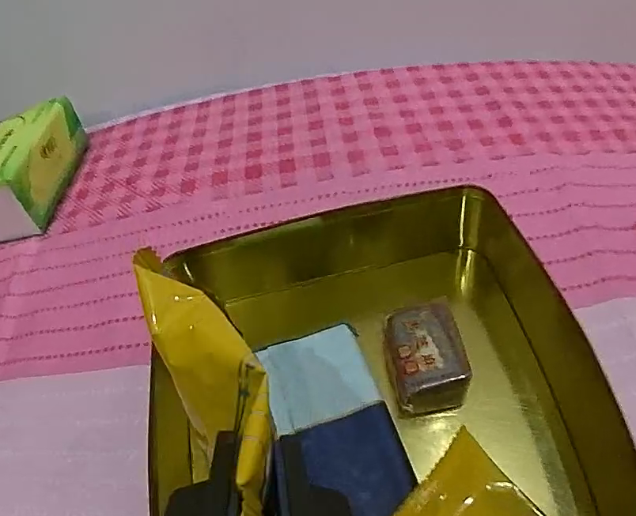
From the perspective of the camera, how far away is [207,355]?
114 mm

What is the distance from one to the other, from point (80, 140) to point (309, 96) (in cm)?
22.3

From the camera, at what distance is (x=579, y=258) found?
26.2 cm

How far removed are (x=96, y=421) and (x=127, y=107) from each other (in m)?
0.35

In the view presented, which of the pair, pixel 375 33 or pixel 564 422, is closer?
pixel 564 422

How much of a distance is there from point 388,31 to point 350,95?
79 millimetres

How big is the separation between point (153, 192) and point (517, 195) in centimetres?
26.8

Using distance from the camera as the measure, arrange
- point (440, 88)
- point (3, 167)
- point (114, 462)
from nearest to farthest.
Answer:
point (114, 462) < point (3, 167) < point (440, 88)

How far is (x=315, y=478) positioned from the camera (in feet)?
0.59

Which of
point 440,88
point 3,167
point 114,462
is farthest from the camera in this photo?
point 440,88

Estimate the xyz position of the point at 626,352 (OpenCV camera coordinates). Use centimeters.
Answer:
(16.5, 4.4, 21.6)

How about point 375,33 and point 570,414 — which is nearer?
point 570,414

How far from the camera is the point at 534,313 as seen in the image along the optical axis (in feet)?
0.70

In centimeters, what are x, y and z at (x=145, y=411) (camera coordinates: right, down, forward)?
(-8.9, 7.9, 23.2)

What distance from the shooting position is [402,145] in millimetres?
356

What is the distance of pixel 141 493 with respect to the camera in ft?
0.66

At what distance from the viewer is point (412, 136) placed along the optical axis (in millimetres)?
363

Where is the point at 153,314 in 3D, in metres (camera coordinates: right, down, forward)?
(-0.043, 0.014, 0.121)

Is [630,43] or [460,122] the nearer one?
[460,122]

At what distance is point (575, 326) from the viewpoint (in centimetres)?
17.6

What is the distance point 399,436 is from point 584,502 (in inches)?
3.58

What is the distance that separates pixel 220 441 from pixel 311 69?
1.366ft

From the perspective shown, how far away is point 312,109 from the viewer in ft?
1.35
